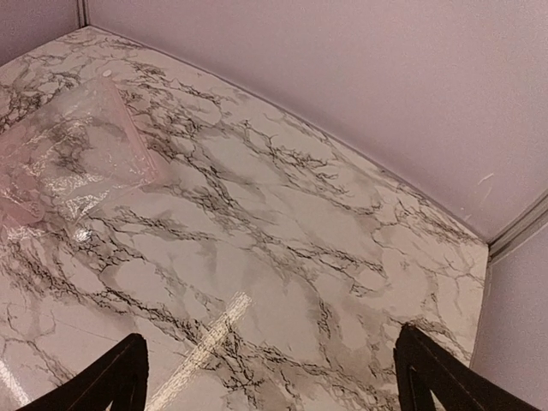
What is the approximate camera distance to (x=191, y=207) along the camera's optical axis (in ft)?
1.139

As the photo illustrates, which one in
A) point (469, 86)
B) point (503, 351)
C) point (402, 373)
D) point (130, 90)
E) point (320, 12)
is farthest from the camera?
point (130, 90)

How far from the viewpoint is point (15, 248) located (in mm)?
260

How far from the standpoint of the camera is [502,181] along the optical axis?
36.5 centimetres

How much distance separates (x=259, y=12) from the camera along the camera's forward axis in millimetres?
434

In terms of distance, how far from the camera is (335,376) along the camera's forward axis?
0.844 ft

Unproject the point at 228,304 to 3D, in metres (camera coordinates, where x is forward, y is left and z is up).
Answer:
(0.286, 0.039, -0.102)

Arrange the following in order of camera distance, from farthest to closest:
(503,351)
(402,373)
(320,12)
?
(320,12)
(503,351)
(402,373)

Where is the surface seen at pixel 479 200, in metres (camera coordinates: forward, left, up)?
(0.407, -0.357, 0.004)

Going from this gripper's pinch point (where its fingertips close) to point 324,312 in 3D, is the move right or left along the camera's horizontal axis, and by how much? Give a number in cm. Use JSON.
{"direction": "right", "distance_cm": 6.0}

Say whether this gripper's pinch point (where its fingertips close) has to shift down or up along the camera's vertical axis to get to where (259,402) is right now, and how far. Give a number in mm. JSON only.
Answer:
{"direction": "down", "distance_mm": 132}

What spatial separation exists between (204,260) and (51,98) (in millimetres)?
436

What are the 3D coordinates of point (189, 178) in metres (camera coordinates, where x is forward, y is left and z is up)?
(0.374, 0.100, 0.032)

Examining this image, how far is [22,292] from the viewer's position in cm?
23.5

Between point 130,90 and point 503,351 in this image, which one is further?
point 130,90

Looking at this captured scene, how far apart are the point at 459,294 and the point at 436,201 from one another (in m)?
0.175

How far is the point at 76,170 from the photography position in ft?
1.131

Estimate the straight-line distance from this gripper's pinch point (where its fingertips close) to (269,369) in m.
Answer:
0.192

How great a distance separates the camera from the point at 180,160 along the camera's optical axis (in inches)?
15.33

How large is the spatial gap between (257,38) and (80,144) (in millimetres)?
344

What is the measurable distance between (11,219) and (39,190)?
0.056 meters

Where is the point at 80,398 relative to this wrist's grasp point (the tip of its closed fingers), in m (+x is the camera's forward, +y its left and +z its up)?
(-0.040, 0.049, 0.002)

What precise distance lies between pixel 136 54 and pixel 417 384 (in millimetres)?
707

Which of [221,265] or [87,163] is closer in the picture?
[221,265]

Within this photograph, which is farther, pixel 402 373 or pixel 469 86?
pixel 469 86

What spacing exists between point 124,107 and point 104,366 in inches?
18.27

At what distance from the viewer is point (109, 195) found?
13.10 inches
